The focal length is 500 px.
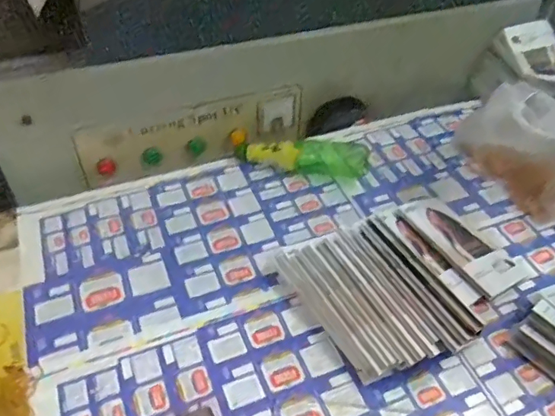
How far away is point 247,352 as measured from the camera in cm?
60.8

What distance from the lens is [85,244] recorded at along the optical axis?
28.48 inches

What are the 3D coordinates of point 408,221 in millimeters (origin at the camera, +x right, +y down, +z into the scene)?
(188, 20, 723)

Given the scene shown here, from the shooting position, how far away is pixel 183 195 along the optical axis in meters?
0.797

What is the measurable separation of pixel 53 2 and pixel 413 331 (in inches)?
28.27

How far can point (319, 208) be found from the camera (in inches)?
30.72

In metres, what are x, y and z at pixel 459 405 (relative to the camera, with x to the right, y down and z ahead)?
(0.205, 0.223, 0.568)

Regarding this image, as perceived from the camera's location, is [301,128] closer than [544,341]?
No

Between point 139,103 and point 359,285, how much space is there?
0.466m

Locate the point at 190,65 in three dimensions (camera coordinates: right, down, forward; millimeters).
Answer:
(-142, -234, 826)

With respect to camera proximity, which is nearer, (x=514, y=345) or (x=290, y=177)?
(x=514, y=345)

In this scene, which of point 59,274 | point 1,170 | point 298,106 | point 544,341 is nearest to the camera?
point 544,341

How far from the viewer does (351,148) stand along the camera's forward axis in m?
0.840

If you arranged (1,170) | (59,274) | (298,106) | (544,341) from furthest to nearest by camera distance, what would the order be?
(298,106) > (1,170) > (59,274) > (544,341)

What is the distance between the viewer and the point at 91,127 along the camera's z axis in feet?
2.652

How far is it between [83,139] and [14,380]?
387 millimetres

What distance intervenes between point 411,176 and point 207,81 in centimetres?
37.8

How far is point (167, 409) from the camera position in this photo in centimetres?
55.8

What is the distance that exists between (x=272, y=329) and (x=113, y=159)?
16.26 inches

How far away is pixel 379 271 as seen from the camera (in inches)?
23.53

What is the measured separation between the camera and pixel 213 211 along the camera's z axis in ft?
2.532

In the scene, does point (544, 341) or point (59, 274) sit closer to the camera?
point (544, 341)

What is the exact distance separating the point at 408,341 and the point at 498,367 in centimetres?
13.7
